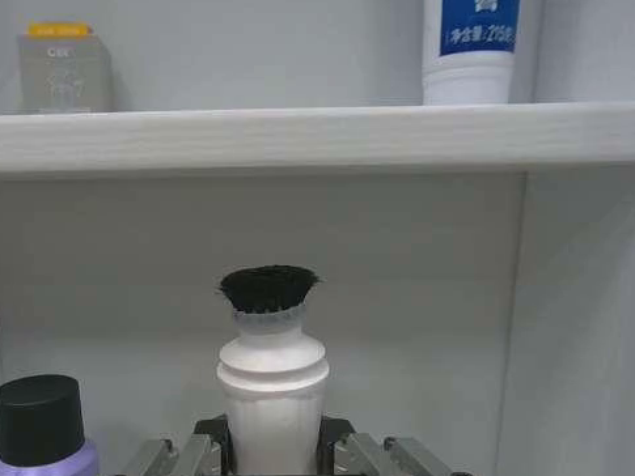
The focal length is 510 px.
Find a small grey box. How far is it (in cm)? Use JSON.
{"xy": [62, 72], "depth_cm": 20.3}
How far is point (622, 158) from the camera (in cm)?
15.6
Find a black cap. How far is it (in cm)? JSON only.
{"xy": [38, 421], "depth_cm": 20.2}
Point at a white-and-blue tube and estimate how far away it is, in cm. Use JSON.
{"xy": [470, 46], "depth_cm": 18.8}
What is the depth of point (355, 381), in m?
0.28
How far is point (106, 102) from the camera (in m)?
0.22
